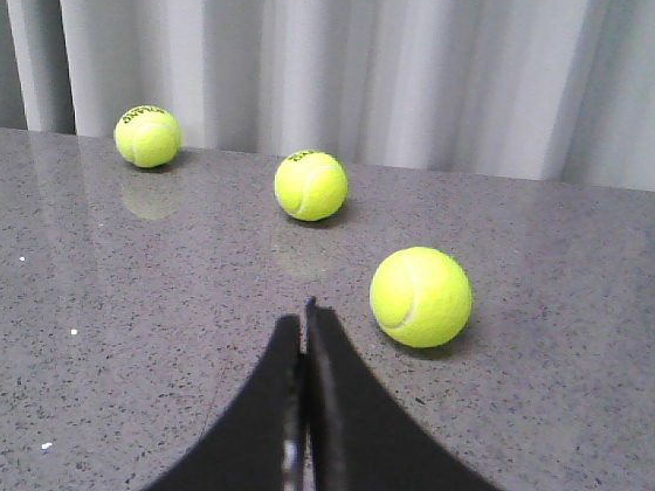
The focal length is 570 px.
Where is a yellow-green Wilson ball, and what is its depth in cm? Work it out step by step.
Position in the image: (421, 292)
Edges: (370, 297), (470, 297)
Size in the image = 470 − 370 = 100 px
Physical size ≈ 6.5 cm
Distance = focal length × physical size ÷ size in the image = 570 × 6.5 ÷ 100 = 37.0 cm
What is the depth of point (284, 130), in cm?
69.6
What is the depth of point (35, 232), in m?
0.505
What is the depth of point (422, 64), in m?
0.630
